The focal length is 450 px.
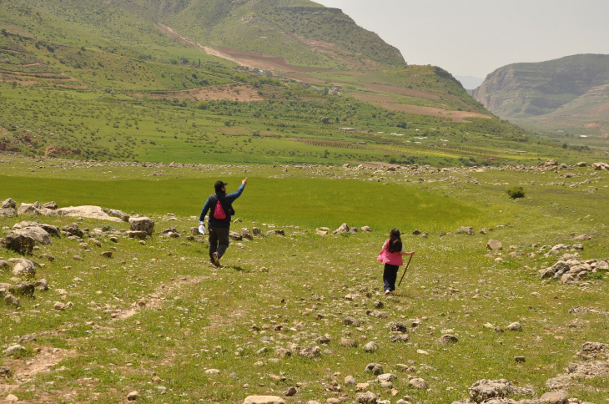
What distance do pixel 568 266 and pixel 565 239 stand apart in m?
8.42

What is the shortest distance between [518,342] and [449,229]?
27171 millimetres

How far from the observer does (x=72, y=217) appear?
83.9ft

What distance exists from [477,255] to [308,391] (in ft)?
74.4

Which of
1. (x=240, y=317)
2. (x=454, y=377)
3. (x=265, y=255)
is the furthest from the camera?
(x=265, y=255)

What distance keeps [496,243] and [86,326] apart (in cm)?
2687

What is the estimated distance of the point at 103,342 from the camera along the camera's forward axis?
11156 millimetres

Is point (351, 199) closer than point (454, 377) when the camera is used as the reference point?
No

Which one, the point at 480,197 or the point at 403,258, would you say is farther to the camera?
the point at 480,197

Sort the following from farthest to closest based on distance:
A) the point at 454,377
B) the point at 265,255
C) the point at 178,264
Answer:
the point at 265,255 > the point at 178,264 > the point at 454,377

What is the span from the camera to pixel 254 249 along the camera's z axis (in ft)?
93.7

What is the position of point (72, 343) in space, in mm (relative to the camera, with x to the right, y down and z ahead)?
(-5618, 3420, 10852)

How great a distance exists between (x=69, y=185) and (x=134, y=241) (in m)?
36.0

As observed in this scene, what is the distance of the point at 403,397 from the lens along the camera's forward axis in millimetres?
9719

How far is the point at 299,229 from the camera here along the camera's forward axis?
3734 centimetres

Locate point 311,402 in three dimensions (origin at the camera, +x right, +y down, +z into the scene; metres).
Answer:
(0.14, 4.10, 9.17)

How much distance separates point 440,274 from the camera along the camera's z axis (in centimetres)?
2441

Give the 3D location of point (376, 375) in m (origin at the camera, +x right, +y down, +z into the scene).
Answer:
(1.79, 4.29, 11.13)

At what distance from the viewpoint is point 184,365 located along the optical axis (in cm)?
1072

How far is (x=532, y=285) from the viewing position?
22.1m

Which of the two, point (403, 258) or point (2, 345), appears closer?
point (2, 345)

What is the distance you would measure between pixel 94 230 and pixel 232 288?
912 cm

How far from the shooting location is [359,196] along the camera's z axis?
5638cm
